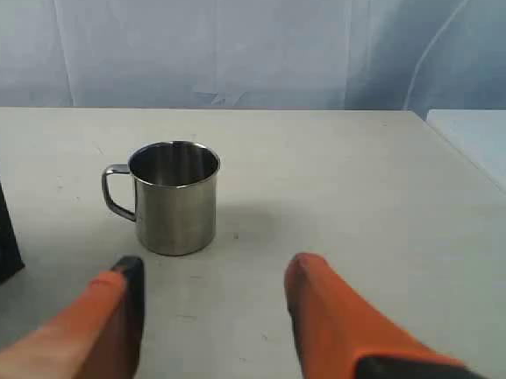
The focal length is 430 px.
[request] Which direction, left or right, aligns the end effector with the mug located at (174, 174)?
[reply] left
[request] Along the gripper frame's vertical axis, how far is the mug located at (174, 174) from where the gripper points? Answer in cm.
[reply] down by 8.2
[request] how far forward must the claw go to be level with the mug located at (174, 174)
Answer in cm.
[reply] 30.7
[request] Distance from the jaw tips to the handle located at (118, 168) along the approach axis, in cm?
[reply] 27.3
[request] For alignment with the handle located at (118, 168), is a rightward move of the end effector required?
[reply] No.
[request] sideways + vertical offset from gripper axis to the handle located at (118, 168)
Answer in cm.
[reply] left by 9.3, down by 6.3
